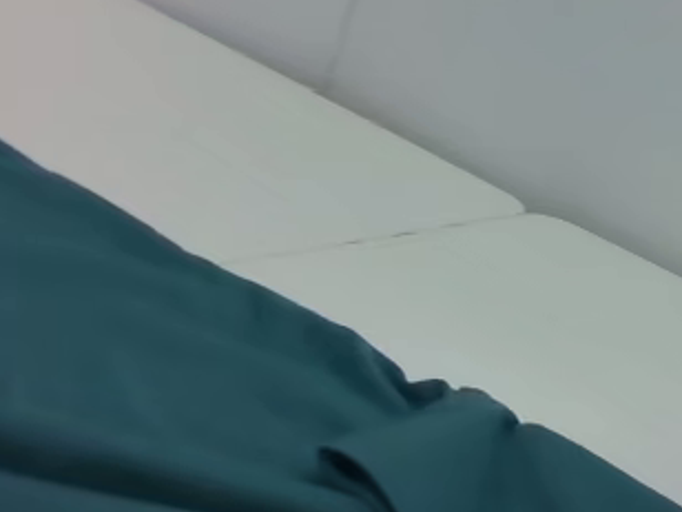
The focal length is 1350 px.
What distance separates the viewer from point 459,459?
437mm

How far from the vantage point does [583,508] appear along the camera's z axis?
0.43 m

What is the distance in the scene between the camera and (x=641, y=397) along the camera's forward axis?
2.024 ft

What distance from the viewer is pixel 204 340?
0.51 meters

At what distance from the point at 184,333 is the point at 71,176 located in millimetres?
162

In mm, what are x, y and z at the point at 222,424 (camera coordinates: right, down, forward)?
(-39, 56, 457)

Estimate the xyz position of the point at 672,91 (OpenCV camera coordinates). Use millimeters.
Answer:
(207, -103, 833)

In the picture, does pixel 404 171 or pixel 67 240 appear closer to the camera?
pixel 67 240

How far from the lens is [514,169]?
0.90 metres

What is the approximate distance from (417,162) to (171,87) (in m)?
0.17

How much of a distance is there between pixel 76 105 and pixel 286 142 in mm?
135

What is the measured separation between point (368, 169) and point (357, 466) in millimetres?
427

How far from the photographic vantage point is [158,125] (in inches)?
30.26

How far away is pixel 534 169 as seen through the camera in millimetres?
892

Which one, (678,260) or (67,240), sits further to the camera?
(678,260)

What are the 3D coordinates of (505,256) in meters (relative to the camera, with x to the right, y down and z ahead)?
(0.093, 0.000, 0.753)

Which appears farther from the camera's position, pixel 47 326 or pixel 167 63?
pixel 167 63

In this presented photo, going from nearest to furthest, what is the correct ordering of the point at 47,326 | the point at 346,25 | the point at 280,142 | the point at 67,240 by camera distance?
the point at 47,326
the point at 67,240
the point at 280,142
the point at 346,25

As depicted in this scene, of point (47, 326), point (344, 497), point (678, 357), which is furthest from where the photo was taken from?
point (678, 357)

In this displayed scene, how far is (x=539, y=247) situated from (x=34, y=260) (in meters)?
0.35

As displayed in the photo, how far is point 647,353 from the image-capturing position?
0.68 m

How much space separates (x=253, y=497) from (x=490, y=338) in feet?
0.82

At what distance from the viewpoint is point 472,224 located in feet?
2.59
